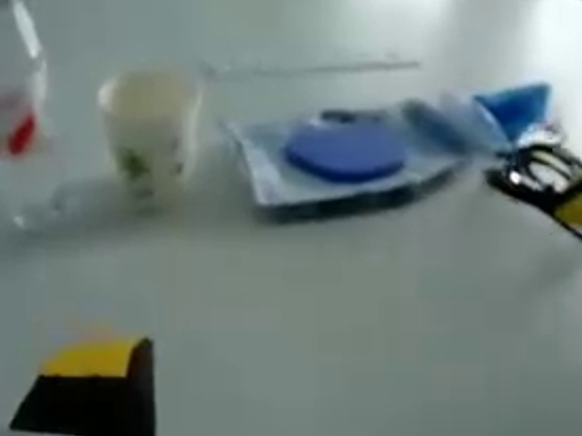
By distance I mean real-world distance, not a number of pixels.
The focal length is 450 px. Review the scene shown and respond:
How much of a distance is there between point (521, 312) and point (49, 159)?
32.2 cm

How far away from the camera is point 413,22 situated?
2.307 ft

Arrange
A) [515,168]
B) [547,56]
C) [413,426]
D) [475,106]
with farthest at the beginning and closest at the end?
[547,56], [475,106], [515,168], [413,426]

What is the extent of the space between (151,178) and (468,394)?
0.759ft

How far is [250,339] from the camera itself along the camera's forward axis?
242 mm

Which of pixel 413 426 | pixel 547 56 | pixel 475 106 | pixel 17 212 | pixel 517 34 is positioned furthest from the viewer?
pixel 517 34

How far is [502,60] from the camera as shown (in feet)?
2.043

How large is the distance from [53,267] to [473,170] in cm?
34.9

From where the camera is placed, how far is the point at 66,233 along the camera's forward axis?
280mm

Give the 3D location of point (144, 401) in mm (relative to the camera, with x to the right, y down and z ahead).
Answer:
(-36, 44, 97)

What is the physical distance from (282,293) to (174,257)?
0.235 feet

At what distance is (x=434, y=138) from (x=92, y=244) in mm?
303

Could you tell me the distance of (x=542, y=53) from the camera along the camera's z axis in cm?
69.3

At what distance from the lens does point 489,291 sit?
10.98 inches

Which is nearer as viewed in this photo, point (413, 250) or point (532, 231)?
point (413, 250)

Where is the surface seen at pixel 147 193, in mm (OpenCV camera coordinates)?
(-98, -14, 294)

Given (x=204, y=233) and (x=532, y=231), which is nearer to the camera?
(x=204, y=233)

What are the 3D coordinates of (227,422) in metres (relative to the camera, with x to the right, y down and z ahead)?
(-0.034, 0.101, 0.205)

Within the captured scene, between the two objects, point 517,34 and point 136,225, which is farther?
point 517,34

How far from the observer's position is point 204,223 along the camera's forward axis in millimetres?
305

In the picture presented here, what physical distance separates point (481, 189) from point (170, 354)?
0.929 feet

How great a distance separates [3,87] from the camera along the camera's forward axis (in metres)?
0.209

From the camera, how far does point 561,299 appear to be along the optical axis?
27.3 cm
